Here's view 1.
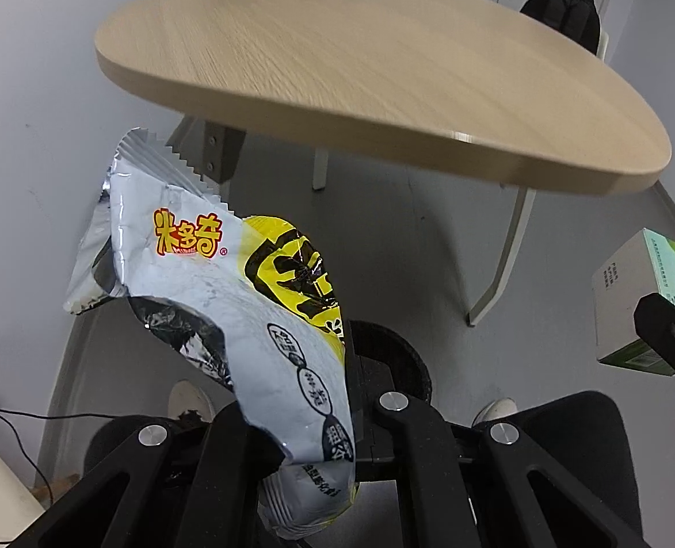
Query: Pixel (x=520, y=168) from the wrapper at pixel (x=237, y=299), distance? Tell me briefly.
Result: Roughly 15.8 centimetres in a straight line.
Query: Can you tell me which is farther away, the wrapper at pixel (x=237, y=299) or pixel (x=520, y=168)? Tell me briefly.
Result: Pixel (x=520, y=168), by depth.
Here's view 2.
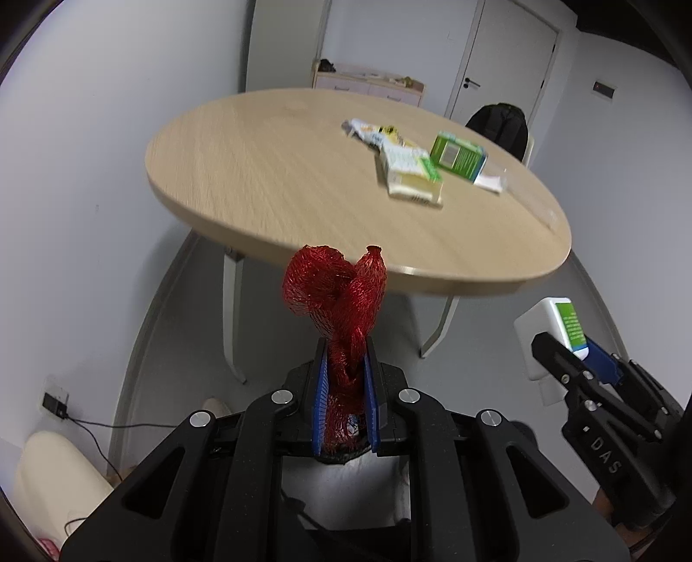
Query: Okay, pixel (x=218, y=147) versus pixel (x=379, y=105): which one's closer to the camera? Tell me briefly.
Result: Pixel (x=218, y=147) is nearer.
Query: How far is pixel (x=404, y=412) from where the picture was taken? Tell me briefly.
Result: It's 7.1 centimetres away.
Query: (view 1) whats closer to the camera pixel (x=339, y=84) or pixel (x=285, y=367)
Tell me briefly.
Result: Should be pixel (x=285, y=367).
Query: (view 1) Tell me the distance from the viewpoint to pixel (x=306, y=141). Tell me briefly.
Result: Its depth is about 17.0 centimetres.
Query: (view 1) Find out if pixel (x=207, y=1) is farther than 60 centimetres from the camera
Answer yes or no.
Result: No.
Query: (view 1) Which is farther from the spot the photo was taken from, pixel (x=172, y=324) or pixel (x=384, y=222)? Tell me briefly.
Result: That's pixel (x=384, y=222).
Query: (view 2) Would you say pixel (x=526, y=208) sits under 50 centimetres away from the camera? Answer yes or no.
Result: Yes.
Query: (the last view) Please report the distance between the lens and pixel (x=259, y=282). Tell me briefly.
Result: Roughly 108.1 centimetres.
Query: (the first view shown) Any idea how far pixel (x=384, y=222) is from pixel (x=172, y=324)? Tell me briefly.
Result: Around 110.2 centimetres, point to point.
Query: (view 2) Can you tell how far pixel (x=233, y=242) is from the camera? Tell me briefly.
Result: Around 19.2 centimetres.
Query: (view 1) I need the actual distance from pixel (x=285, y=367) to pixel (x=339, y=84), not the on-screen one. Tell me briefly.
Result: About 15.9 centimetres, straight-line.
